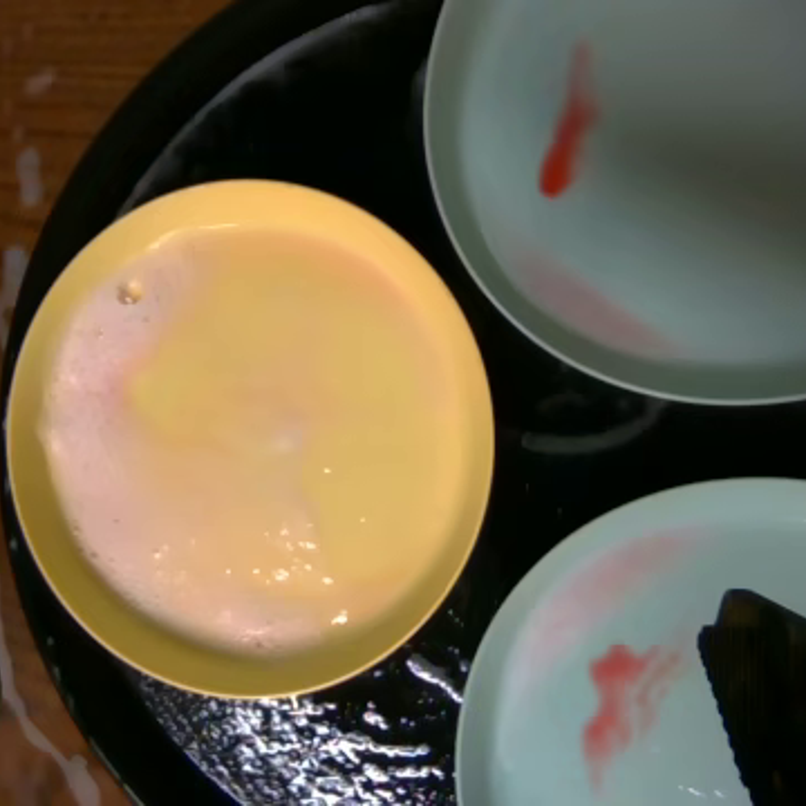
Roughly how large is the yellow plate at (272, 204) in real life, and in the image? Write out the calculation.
Real size ≈ 18.5 cm
Opposite edges: (199, 186), (300, 691)
Apparent size = sqrt((300 - 199)^2 + (691 - 186)^2) = 515 px
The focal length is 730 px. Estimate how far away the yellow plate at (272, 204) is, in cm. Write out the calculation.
Depth = focal length * real size / apparent size = 730 * 18.5 / 515 = 26.2 cm
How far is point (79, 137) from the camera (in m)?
0.303
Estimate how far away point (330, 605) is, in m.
0.265
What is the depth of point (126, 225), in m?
0.273
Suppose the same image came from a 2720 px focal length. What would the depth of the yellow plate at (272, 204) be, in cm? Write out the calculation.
Depth = focal length * real size / apparent size = 2720 * 18.5 / 515 = 97.7 cm
